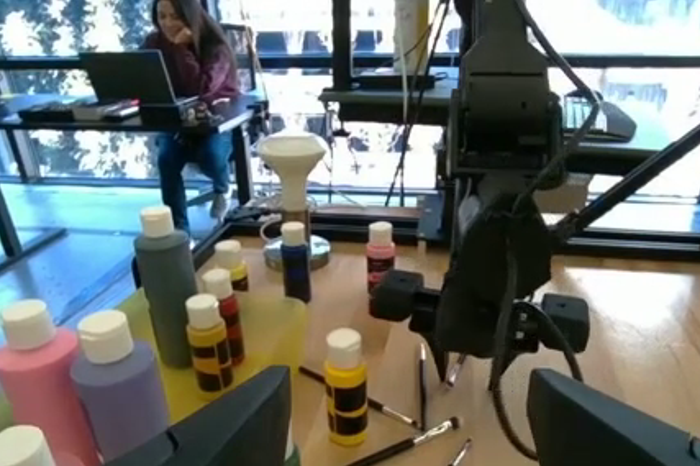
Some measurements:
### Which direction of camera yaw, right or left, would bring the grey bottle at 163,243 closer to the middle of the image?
left

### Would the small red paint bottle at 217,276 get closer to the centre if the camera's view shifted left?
yes

